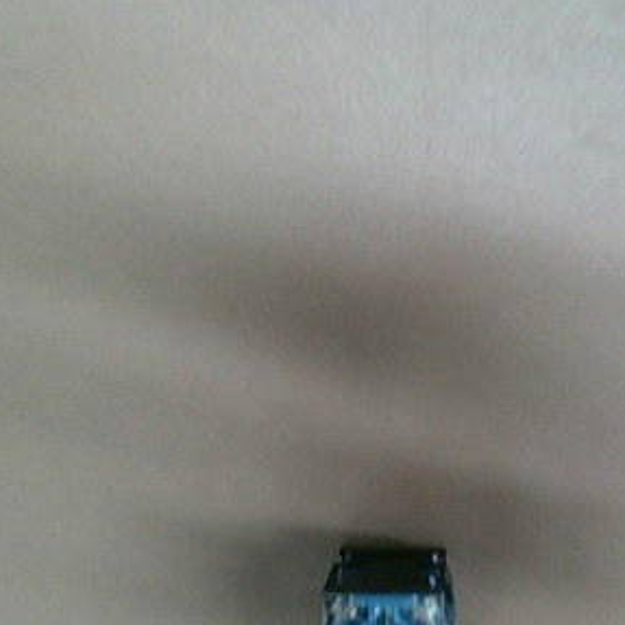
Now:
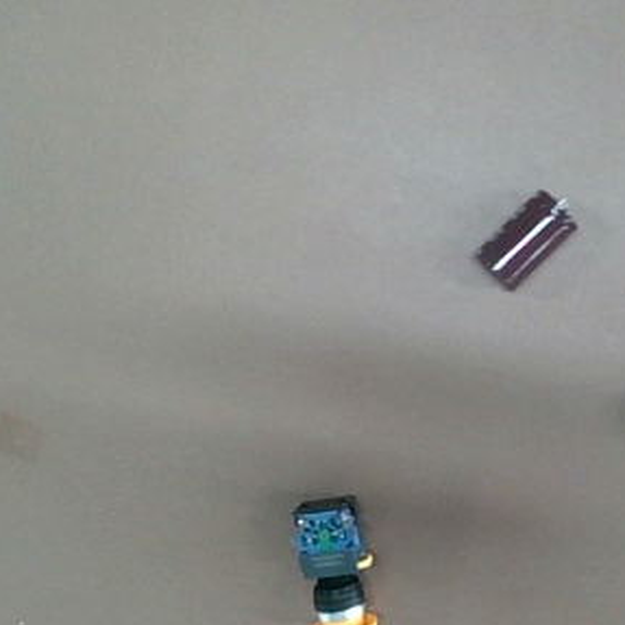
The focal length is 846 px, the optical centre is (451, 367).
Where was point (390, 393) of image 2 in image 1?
[554, 358]
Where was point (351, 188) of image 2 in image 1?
out of view
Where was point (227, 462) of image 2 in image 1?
[198, 453]
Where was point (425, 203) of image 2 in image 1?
out of view
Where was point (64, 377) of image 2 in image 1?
out of view
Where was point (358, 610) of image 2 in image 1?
out of view
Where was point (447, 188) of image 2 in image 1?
out of view
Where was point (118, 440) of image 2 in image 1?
out of view
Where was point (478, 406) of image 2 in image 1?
out of view
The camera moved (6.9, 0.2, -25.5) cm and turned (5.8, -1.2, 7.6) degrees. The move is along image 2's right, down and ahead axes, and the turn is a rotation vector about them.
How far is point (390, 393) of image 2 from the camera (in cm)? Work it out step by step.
In image 1: (554, 358)
Lens distortion: small
Without the rotation = (554, 358) rotated by (-5.8, 1.2, -7.6) degrees = (576, 429)
Disparity in x = 576 - 390 = 186 px
Pixels from centre = 576 - 451 = 125 px
Depth = (focal length * move right - pixels from centre * move ahead) / disparity = (846 * 6.9 - 125 * (-25.5)) / 186 = (5837.4 - (-3187.5)) / 186 = 9024.9 / 186 = 48.5 cm
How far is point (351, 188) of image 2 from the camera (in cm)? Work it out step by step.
In image 1: out of view, so can't triangulate
Depth ~ 47.2 cm
